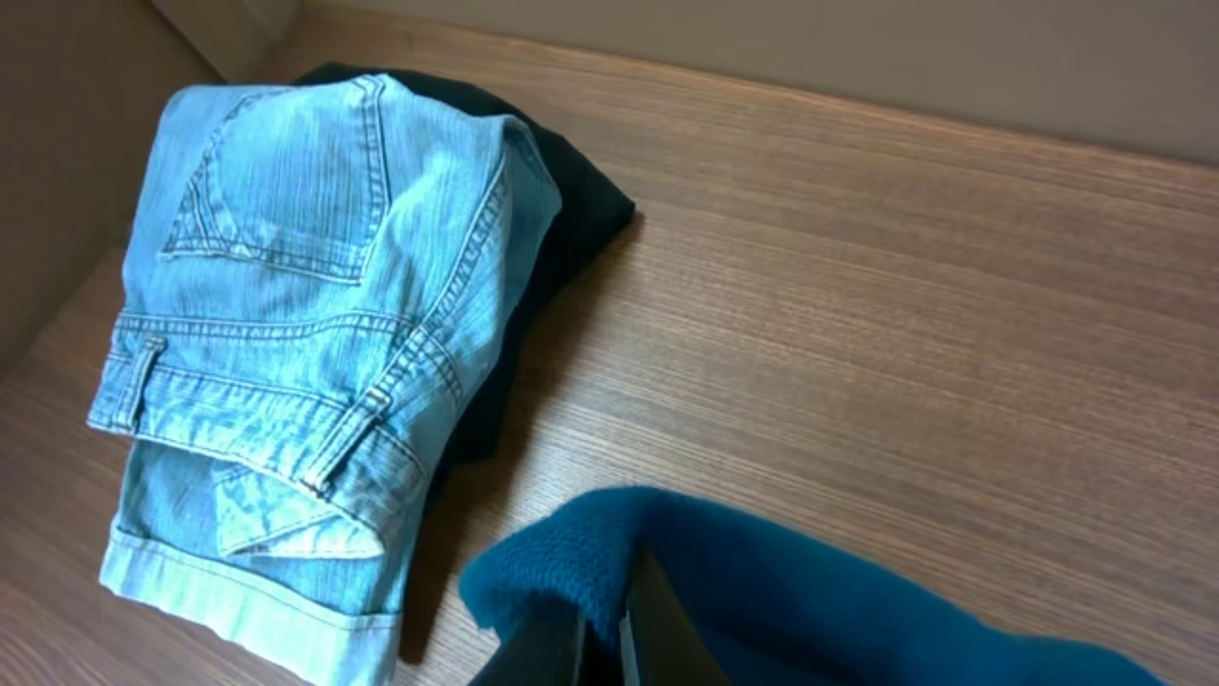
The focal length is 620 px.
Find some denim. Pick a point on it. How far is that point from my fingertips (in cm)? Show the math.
Where the fingertips would meet: pixel (604, 563), depth ≈ 9.5 cm
Denim: pixel (349, 206), depth ≈ 31.9 cm
Forward = object depth − fingertip depth = 31.9 − 9.5 = 22.4 cm
Right of the fingertips ≈ -13.4 cm
Down from the fingertips ≈ -10.5 cm
Straight-line distance = √(forward² + right² + down²) = √(22.4² + (-13.4)² + (-10.5)²) = 28.1 cm
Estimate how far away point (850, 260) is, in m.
0.351
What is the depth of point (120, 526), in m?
0.344
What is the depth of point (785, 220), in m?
0.370
